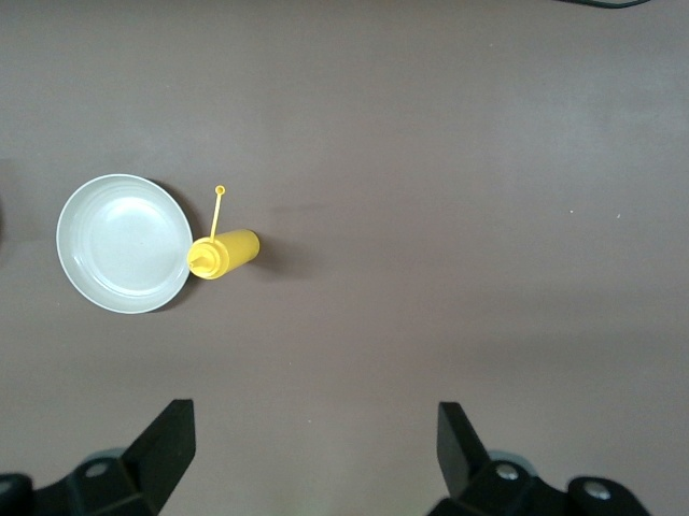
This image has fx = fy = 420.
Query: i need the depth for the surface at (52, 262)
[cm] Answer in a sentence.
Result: The surface at (52, 262) appears at a camera distance of 62.1 cm.
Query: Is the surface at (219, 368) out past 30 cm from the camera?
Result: Yes
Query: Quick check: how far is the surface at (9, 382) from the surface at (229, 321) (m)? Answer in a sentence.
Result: The real-world distance between the surface at (9, 382) and the surface at (229, 321) is approximately 0.374 m.
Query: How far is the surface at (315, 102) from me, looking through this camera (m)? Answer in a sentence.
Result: Along the camera's viewing axis, the surface at (315, 102) is 0.570 m out.
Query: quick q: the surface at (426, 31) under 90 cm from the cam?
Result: Yes
